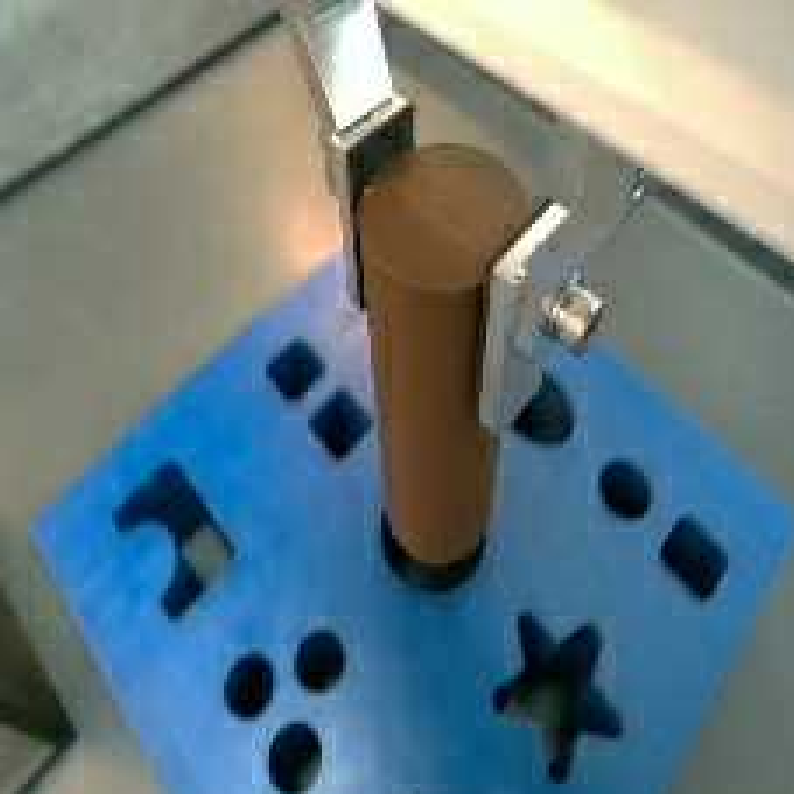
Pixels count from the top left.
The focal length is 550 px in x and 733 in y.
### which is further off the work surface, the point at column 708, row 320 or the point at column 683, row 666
the point at column 683, row 666

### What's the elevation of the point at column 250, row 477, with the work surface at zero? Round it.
5 cm

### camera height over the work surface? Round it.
25 cm

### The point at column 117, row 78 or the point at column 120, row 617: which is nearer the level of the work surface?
the point at column 117, row 78

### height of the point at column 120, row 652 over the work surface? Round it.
5 cm

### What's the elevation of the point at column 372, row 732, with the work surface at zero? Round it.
5 cm

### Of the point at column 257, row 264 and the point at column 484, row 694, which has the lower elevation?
the point at column 257, row 264

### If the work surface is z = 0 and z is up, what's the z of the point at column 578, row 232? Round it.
18 cm

